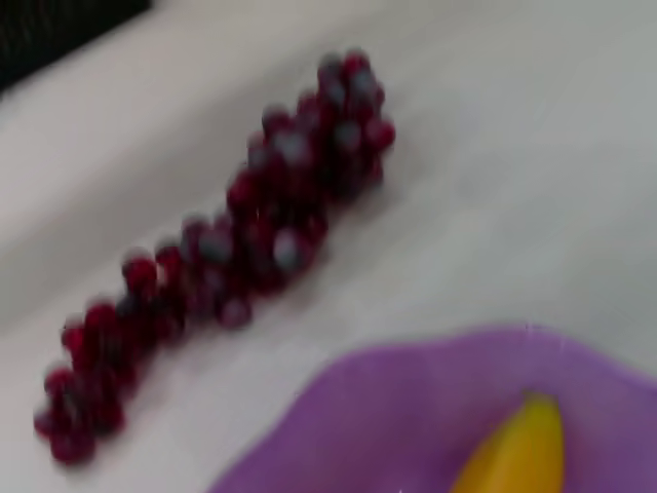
Prompt: Please tell me the depth of the spot at (558, 286) as seen from the camera.
Response: 12.4 inches.

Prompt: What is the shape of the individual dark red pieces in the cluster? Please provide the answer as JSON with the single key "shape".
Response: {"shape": "round"}

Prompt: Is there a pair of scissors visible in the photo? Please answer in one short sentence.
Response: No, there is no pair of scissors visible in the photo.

Prompt: Is the grapes near (237, 248) less than 5 inches out from the lens? Reply YES or NO.
Response: NO.

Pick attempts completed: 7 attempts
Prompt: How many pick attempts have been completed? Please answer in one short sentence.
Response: A total of 7 pick attempts have been completed.

Prompt: camera to the spot at (308, 75) distance pls
Response: 17.7 inches.

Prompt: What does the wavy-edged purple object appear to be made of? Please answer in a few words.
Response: Apparently smooth plastic

